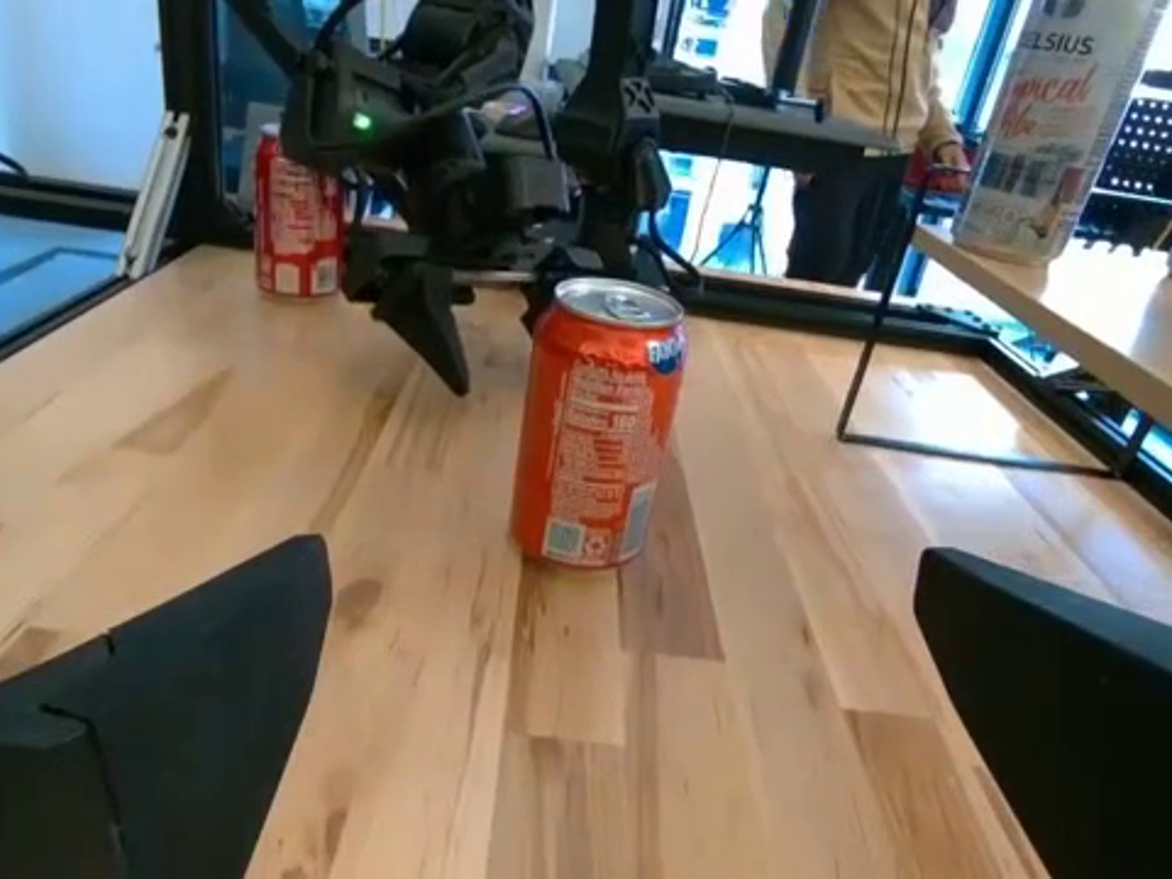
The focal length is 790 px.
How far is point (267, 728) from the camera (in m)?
0.09
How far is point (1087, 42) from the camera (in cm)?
36.1
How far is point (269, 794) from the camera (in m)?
0.09
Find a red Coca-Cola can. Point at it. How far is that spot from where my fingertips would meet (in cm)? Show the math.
Where the fingertips would meet: at (643, 574), depth ≈ 10.9 cm
Red Coca-Cola can: at (299, 235), depth ≈ 58.0 cm
Ahead = object depth - fingertip depth = 58.0 - 10.9 = 47.1 cm
Right of the fingertips ≈ -20.7 cm
Down from the fingertips ≈ -16.8 cm
Total distance = √(ahead² + right² + down²) = √(47.1² + (-20.7)² + (-16.8)²) = 54.1 cm
